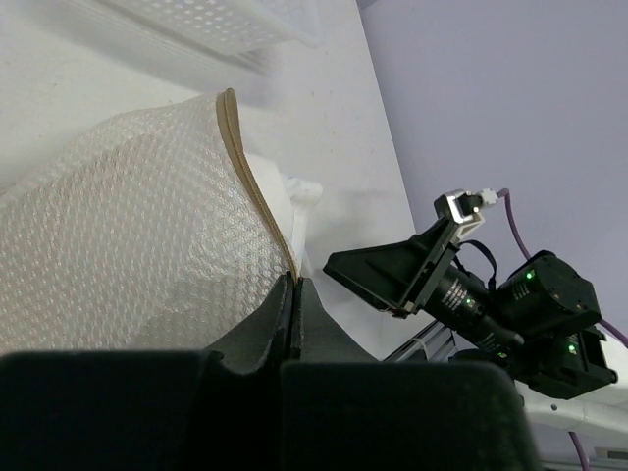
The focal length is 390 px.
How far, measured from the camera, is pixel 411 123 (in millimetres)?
828

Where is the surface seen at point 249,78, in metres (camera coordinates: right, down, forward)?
(-0.073, -0.187, 0.447)

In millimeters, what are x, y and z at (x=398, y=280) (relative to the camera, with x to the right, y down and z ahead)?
(80, 39, 356)

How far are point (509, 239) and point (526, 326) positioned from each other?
432mm

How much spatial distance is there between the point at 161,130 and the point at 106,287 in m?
0.08

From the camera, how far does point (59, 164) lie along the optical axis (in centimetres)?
20.2

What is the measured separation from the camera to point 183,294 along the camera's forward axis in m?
0.18

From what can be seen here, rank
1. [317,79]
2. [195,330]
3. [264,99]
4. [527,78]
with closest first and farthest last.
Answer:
[195,330] → [264,99] → [317,79] → [527,78]

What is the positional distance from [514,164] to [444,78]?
0.23m

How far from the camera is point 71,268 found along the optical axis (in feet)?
0.63

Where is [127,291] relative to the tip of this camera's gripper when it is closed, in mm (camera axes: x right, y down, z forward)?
(-85, 9, 39)

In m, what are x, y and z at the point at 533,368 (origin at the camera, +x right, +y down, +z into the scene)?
(0.217, 0.128, 0.374)

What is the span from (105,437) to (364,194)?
612mm

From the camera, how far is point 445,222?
36.9 cm

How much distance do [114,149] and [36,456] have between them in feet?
0.64

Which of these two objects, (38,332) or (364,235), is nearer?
(38,332)

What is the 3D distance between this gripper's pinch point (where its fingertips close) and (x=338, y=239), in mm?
379

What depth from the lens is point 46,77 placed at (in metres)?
0.26

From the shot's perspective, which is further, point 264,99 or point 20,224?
point 264,99

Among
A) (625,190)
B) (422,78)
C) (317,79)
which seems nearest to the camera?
(317,79)

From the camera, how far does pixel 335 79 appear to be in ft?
2.09

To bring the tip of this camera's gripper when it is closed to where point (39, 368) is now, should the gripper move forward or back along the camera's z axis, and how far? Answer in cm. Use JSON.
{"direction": "back", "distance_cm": 11.6}

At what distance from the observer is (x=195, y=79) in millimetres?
374

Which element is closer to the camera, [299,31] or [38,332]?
[38,332]

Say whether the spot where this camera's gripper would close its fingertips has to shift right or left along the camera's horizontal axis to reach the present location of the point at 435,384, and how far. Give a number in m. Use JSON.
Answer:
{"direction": "right", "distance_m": 0.016}

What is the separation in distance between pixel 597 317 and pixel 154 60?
449mm

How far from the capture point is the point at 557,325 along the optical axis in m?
0.34
